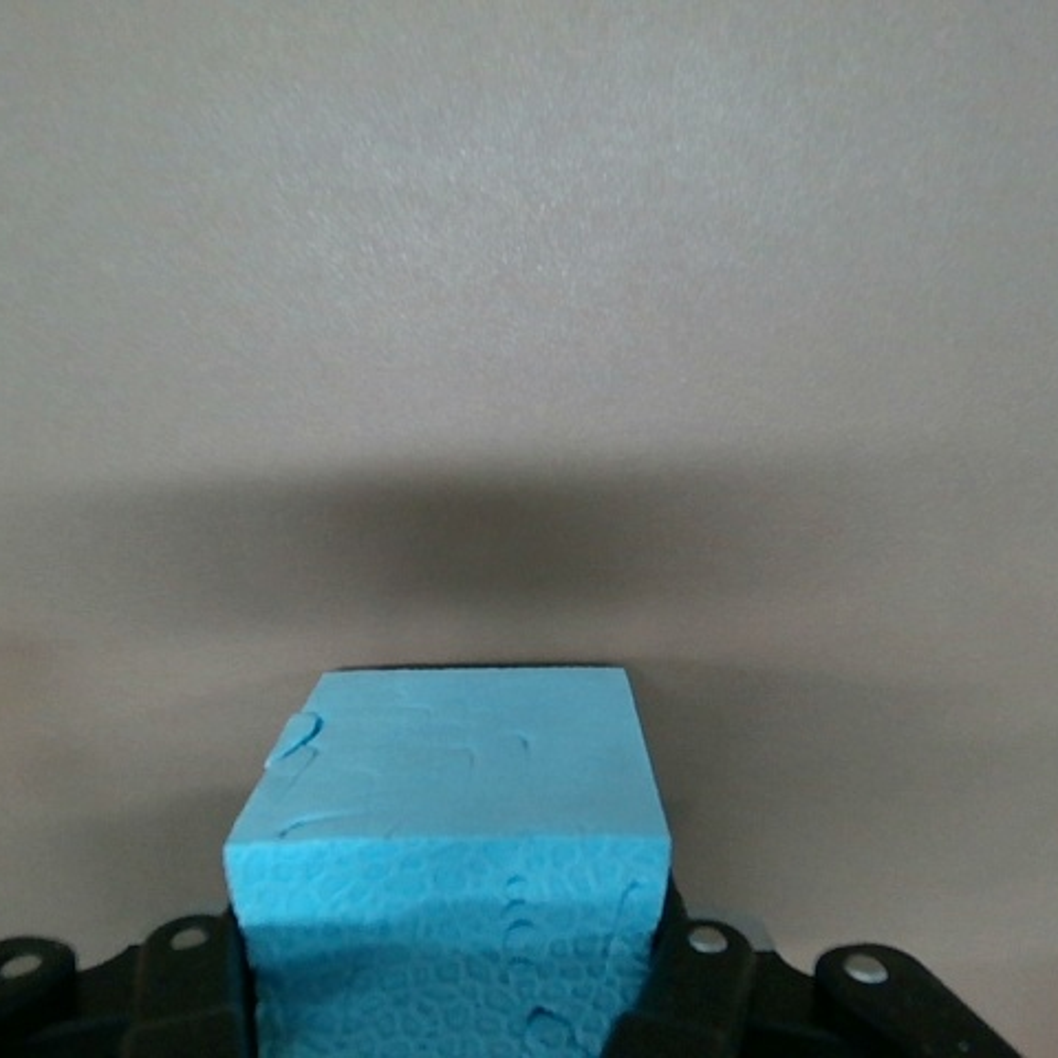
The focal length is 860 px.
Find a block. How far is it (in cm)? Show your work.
Pixel: (446, 849)
Endpoints: (225, 862), (668, 862)
Size in pixels = 668 - 225 = 443 px
True size ≈ 6.1 cm
Depth = focal length × true size / size in pixels = 860 × 6.1 / 443 = 11.8 cm
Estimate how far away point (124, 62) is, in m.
0.150
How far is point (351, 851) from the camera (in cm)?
11.8
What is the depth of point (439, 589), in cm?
17.2
